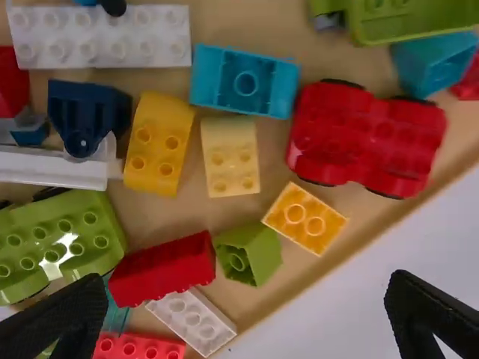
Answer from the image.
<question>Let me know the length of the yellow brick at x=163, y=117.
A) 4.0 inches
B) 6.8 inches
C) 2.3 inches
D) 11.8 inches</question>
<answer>C</answer>
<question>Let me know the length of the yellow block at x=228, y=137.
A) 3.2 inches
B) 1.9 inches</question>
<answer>B</answer>
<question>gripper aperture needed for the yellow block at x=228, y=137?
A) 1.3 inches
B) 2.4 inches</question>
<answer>A</answer>
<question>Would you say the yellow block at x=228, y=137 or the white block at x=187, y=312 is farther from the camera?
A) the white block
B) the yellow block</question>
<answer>A</answer>
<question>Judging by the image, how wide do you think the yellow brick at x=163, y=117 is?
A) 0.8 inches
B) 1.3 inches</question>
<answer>B</answer>
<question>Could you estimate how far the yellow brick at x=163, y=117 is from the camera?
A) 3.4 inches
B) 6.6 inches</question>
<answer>B</answer>
